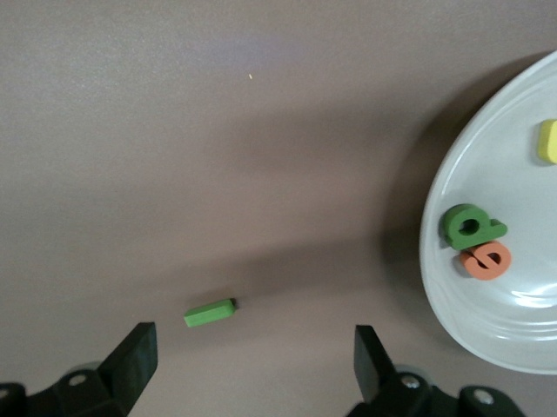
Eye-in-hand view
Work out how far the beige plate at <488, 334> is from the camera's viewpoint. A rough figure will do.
The depth is 0.21 m.
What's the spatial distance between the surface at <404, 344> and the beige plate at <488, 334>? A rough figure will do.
~0.05 m
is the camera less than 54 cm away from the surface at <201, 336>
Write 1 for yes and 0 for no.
1
